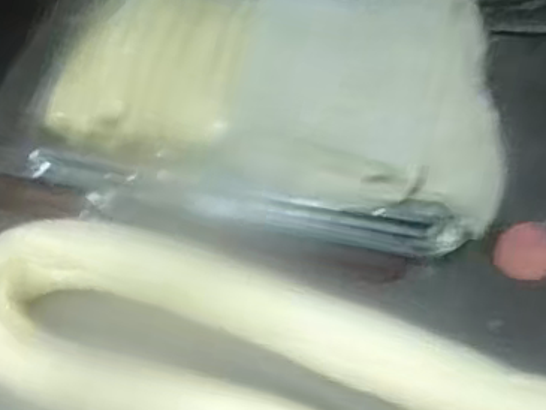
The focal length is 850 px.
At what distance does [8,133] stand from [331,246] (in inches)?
11.20

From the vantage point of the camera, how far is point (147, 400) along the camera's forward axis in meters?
0.656

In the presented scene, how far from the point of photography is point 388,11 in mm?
731

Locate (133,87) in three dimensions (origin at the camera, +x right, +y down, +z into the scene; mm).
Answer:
(-115, -97, 698)

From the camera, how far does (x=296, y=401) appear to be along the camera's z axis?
2.169 ft

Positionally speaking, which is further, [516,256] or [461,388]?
[516,256]

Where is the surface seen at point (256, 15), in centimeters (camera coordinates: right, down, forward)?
(-1.4, -16.3, 72.7)

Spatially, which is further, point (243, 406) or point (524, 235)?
point (524, 235)

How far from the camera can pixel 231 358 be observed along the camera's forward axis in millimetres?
678

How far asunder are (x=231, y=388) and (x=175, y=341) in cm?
5.8

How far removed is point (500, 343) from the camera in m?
0.679

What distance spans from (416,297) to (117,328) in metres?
0.247

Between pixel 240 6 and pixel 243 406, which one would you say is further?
pixel 240 6

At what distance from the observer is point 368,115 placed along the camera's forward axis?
669 mm

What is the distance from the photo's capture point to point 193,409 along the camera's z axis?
2.155 ft

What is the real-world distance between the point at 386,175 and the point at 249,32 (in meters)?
0.174

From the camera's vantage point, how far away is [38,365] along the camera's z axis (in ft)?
2.128

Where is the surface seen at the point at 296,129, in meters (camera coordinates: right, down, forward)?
(0.019, -0.060, 0.675)

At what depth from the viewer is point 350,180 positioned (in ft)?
2.177

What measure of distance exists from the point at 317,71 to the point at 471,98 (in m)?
0.128

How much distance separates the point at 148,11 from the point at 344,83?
194 millimetres
